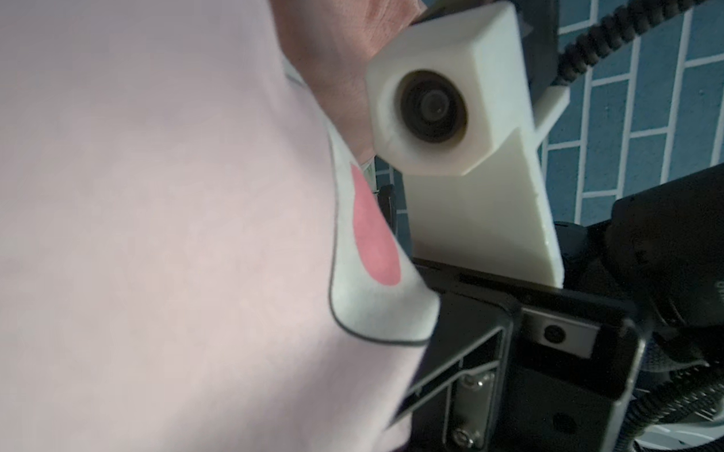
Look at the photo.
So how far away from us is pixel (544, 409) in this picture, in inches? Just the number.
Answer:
5.1
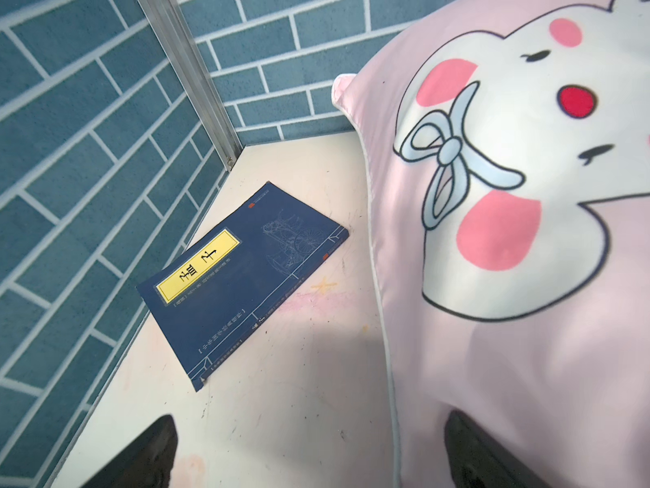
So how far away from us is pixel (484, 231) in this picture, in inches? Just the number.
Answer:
4.5
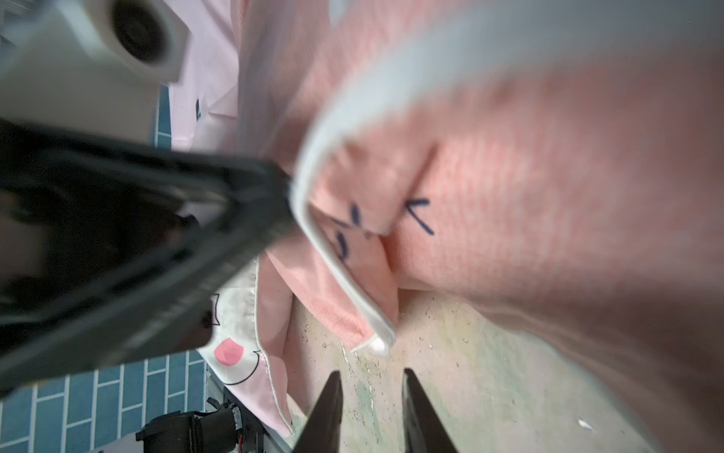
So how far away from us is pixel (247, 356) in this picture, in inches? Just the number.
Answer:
10.4
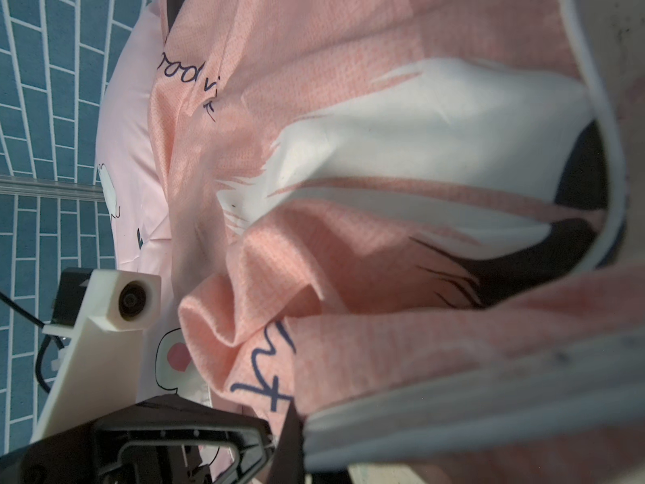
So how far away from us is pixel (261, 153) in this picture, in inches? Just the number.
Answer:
5.9
